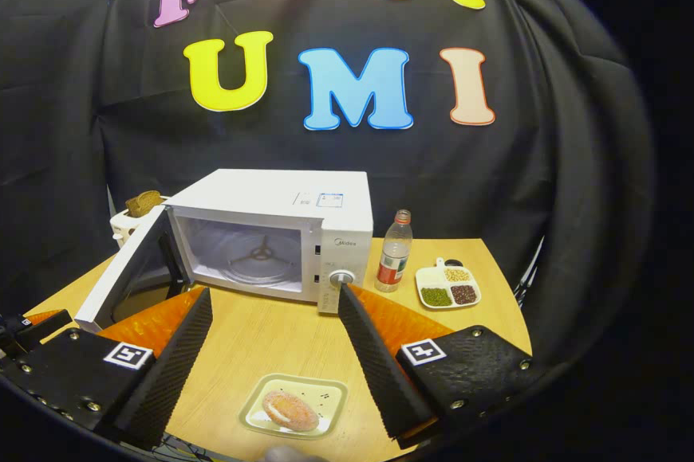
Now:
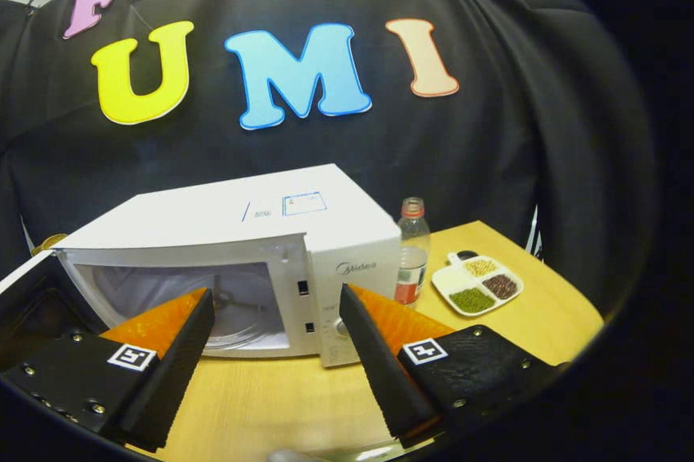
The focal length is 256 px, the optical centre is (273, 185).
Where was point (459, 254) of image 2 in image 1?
[447, 261]
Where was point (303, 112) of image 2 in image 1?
[355, 122]
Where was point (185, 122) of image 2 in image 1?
[259, 115]
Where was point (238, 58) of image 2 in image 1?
[308, 70]
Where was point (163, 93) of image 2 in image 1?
[246, 90]
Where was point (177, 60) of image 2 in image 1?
[258, 65]
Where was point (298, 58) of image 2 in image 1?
[358, 77]
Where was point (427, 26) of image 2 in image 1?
[479, 57]
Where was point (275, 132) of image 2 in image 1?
[331, 135]
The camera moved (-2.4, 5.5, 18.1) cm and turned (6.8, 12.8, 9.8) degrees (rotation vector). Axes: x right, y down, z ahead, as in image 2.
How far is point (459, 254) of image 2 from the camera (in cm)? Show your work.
In image 1: (447, 261)
Lens distortion: too large to triangulate
Estimated depth ≈ 42.7 cm
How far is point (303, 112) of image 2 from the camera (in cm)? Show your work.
In image 1: (355, 122)
Lens distortion: too large to triangulate
Estimated depth ≈ 61.0 cm
